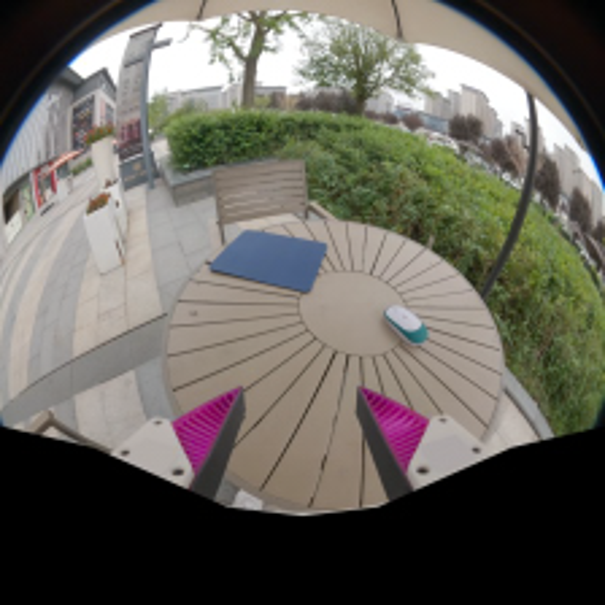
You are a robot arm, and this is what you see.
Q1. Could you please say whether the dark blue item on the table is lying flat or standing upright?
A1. It is lying flat on the table.

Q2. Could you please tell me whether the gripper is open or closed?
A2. The gripper is open, with a clear gap between its two fingers.

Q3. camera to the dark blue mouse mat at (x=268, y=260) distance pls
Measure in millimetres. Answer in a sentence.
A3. It's about 577 mm away.

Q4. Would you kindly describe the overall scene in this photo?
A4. The photo shows an outdoor seating area with a round slatted table holding a flat dark blue item and a small white and teal object that looks like a computer mouse. Green hedges and trees grow beyond it, with a paved walkway and white planters on the left. Tall buildings stand in the distance under a pale sky.

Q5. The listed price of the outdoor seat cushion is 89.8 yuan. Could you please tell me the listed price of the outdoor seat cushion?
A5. 89.8 yuan

